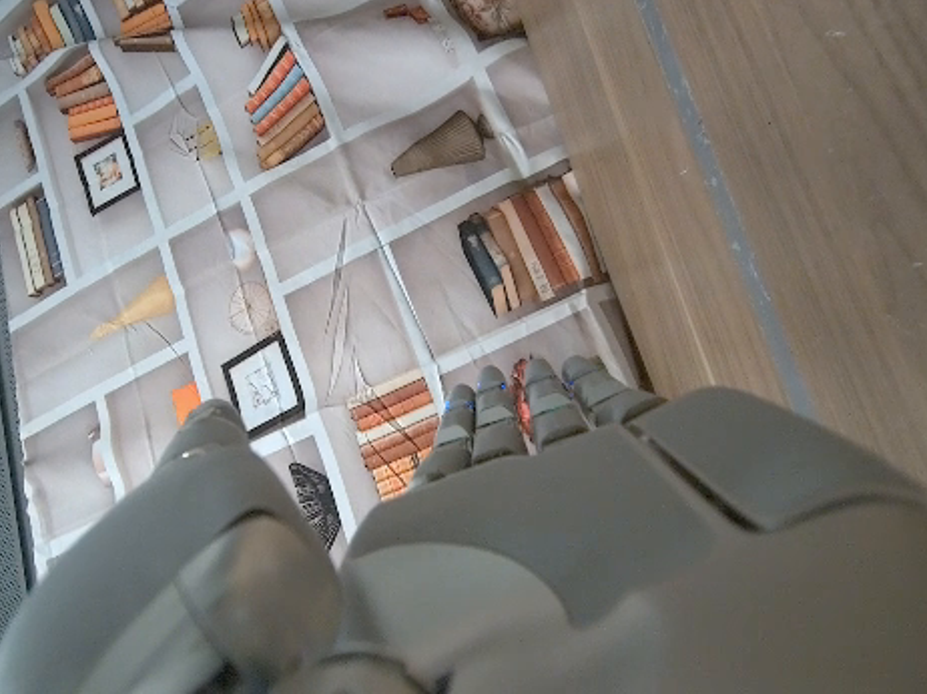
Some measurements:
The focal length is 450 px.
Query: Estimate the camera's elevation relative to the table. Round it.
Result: Approximately 0.15 m
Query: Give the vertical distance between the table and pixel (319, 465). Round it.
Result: Approximately 0.39 m
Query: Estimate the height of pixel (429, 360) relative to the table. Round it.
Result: Approximately 0.22 m
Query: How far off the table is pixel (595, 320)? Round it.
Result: Approximately 0.03 m
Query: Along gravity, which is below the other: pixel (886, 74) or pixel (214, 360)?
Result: Pixel (886, 74)
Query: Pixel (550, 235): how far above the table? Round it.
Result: Approximately 0.05 m
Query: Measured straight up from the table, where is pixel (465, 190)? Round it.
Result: Approximately 0.13 m
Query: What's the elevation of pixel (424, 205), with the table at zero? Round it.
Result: Approximately 0.18 m
